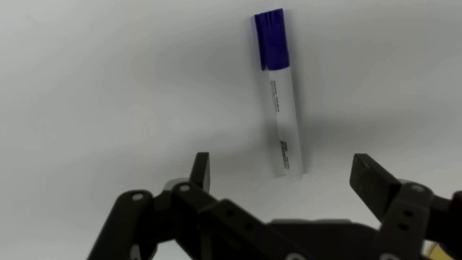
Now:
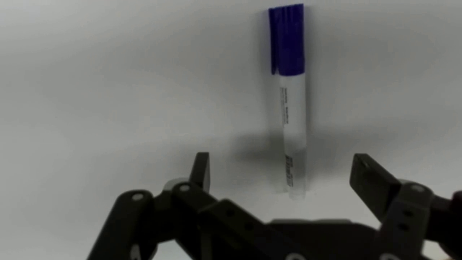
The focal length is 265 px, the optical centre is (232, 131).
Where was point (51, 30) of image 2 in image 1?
[75, 46]
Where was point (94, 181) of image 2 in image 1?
[114, 175]
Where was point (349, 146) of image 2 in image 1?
[337, 130]
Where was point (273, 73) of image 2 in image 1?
[263, 69]
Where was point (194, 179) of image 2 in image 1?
on the gripper
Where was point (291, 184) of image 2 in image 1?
[288, 166]
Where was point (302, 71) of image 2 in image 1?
[287, 65]
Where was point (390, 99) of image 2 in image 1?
[369, 85]
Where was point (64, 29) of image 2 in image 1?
[86, 44]
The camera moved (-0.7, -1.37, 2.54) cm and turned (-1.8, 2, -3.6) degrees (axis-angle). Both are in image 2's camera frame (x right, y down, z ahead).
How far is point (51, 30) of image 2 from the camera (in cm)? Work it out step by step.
Match in image 1: (75, 46)
Lens distortion: small
With the camera's turn undone = (75, 46) rotated by (1.8, -2, 3.6) degrees = (67, 24)
Disparity in x = 67 − 51 = 16 px
Pixels from centre = 67 − 232 = -165 px
Depth = (focal length × move right − pixels from centre × move ahead) ÷ disparity = (265 × (-0.7) − (-165) × 2.54) ÷ 16 = (-185.5 − (-419.1)) ÷ 16 = 233.6 ÷ 16 = 14.6 cm
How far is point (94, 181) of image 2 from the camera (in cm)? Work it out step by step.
Match in image 1: (114, 175)
Lens distortion: small
With the camera's turn undone = (114, 175) rotated by (1.8, -2, 3.6) degrees = (101, 159)
Disparity in y = 159 − 181 = -22 px
Pixels from centre = 159 − 131 = 28 px
Depth = (focal length × move down − pixels from centre × move ahead) ÷ disparity = (265 × (-1.37) − 28 × 2.54) ÷ (-22) = (-363.05 − 71.12) ÷ (-22) = -434.17 ÷ (-22) = 19.7 cm
